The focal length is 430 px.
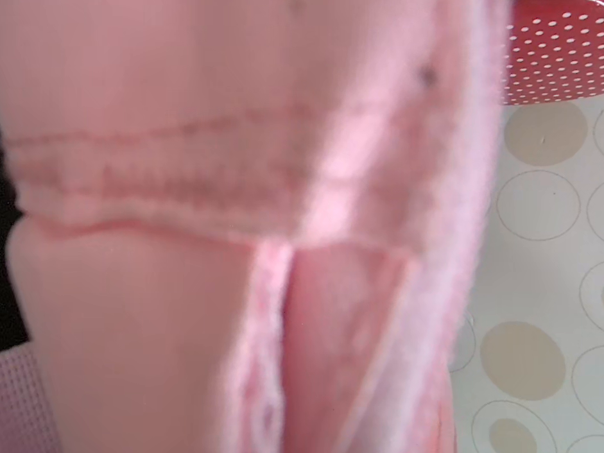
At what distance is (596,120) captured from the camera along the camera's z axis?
2.494 ft

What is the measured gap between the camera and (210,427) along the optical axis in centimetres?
7.0

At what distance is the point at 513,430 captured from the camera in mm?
766

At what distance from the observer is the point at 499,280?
794 millimetres

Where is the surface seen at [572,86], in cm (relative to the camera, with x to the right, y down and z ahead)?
(33.3, -17.2, 63.2)

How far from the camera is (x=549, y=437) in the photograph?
748 millimetres

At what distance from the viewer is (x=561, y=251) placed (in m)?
0.763

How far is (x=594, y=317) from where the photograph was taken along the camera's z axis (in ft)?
2.424

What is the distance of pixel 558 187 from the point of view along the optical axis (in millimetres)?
772

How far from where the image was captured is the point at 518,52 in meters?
0.560

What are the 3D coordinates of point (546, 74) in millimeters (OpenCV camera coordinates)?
(289, -180, 600)
